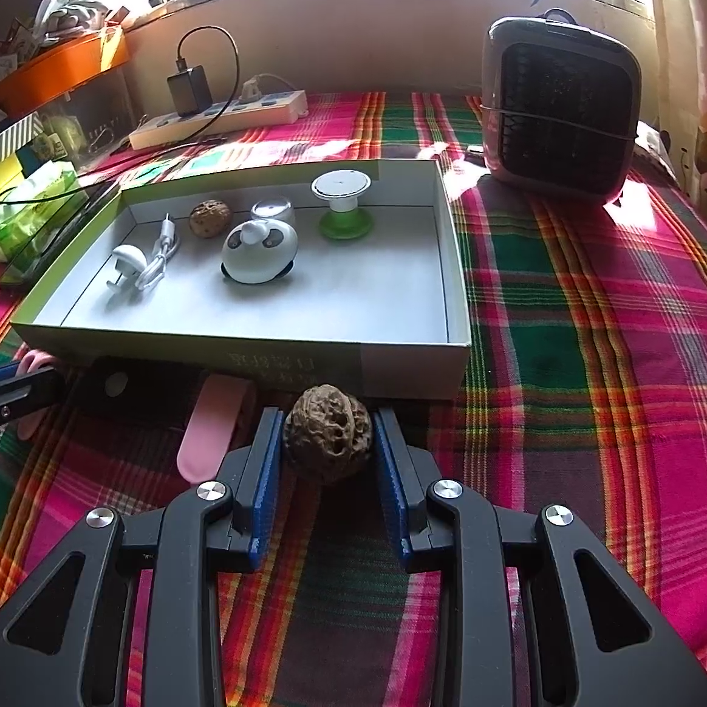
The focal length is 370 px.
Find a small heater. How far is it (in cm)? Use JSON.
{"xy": [561, 106], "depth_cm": 17.4}
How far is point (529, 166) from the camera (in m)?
0.216
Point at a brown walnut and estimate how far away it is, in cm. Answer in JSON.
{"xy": [328, 441], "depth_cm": 10.2}
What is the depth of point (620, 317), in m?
0.154
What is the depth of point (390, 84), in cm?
47.1
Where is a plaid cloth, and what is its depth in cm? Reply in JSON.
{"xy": [601, 343], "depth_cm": 14.7}
